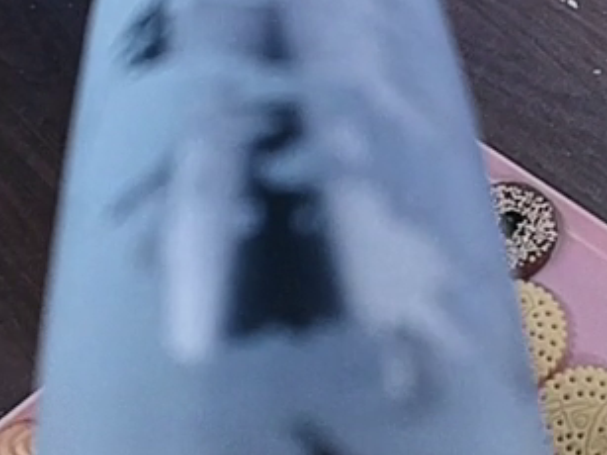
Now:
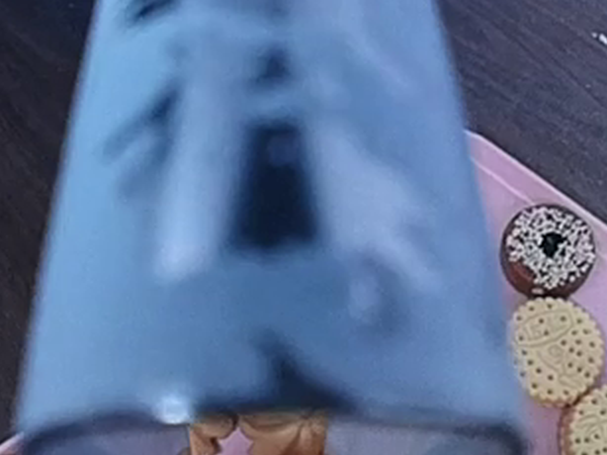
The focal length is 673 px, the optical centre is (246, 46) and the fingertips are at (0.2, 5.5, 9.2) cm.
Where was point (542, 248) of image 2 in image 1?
[503, 228]
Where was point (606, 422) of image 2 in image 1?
[569, 407]
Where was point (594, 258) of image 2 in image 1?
[556, 236]
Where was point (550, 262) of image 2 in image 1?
[509, 242]
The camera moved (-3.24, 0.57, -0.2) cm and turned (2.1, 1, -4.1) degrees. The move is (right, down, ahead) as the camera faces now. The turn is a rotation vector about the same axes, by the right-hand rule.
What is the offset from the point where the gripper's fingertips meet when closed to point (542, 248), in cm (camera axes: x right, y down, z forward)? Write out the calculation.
Match in image 1: (503, 228)
Lens distortion: too large to triangulate
Depth ~ 26.4 cm
Right of the camera ~ 12.9 cm
Down from the camera ~ 8.8 cm
From the fingertips = (right, down, depth) - fingertips = (12.9, 8.8, 26.4) - (0.2, 5.5, 9.2) = (12.7, 3.3, 17.2) cm
Is that point where the fingertips would close? no
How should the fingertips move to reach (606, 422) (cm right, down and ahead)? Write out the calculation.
Match in image 1: (569, 407)
Lens distortion: too large to triangulate
Depth ~ 21.0 cm
Right of the camera ~ 14.2 cm
Down from the camera ~ 14.8 cm
From the fingertips = (right, down, depth) - fingertips = (14.2, 14.8, 21.0) - (0.2, 5.5, 9.2) = (14.0, 9.3, 11.8) cm
Is that point where the fingertips would close? no
